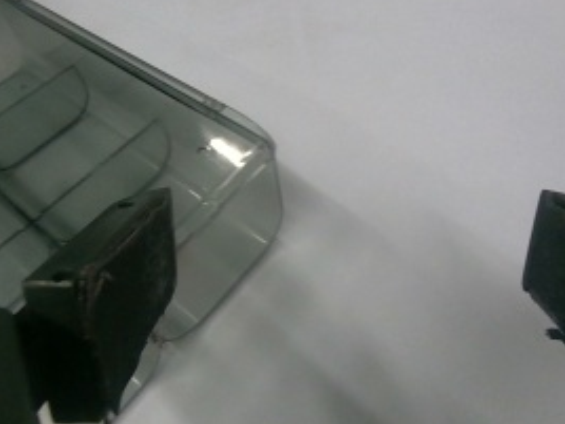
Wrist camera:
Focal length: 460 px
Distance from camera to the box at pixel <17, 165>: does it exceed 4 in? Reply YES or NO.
YES

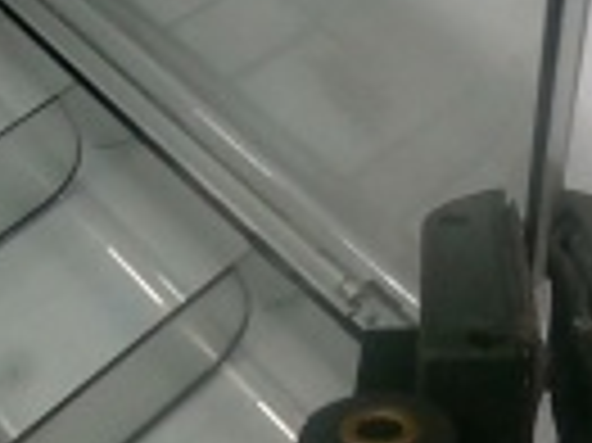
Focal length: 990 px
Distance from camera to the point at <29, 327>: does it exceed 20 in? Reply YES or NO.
NO

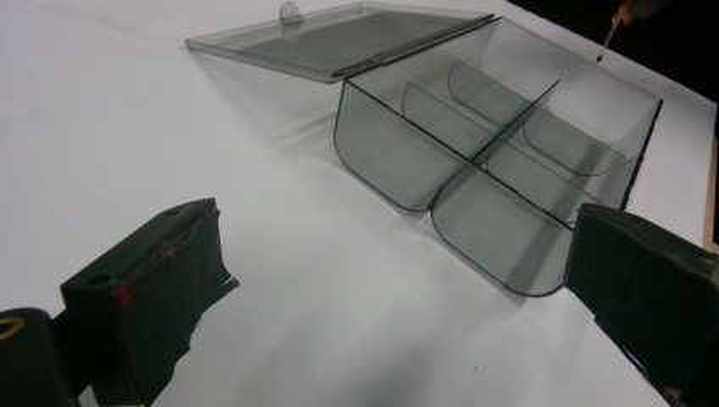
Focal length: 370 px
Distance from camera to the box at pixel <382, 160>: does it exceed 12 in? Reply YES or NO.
NO

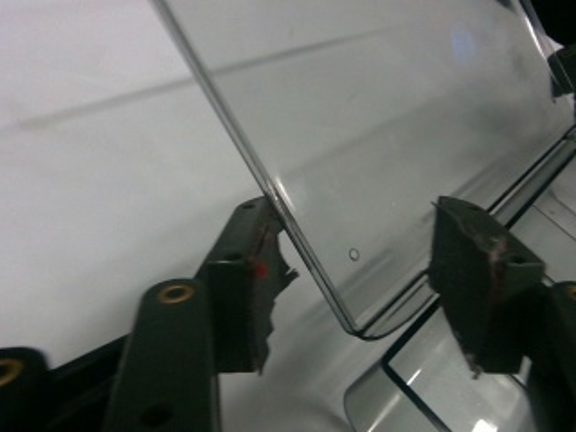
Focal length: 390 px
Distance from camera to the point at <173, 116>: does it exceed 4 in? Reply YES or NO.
YES

